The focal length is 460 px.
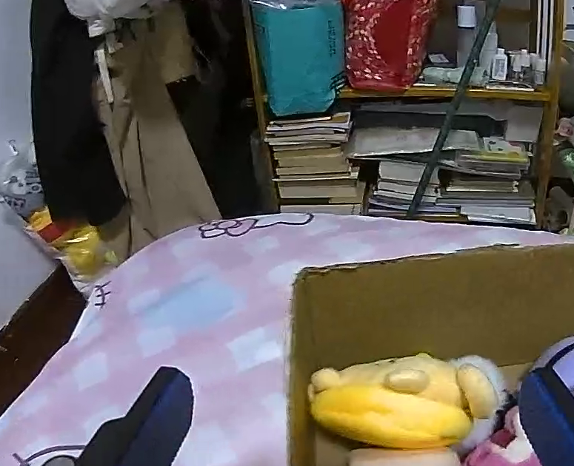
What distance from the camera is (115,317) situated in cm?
43.6

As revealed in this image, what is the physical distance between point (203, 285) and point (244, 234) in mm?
97

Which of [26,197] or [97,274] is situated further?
[97,274]

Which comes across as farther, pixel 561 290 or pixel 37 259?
pixel 37 259

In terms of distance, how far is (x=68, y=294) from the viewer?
1.199 m

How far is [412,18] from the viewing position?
0.853 meters

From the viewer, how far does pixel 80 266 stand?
1.061 m

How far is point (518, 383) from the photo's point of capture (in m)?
0.277

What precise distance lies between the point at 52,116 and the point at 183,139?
31.2 centimetres

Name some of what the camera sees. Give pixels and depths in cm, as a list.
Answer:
- box [408,285]: 24.6 cm
- yellow dog [400,402]: 19.0 cm

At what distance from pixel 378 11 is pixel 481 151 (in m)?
0.404

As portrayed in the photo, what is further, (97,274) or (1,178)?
(97,274)

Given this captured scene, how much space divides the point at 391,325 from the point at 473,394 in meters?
0.089

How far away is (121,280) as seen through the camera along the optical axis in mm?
510

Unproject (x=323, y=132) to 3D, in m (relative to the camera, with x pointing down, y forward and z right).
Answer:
(-0.228, 1.013, 0.078)

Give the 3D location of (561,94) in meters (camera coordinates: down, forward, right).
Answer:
(-0.334, 0.890, 0.627)

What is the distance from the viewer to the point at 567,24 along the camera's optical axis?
2.870 ft

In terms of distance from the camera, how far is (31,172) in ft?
3.085
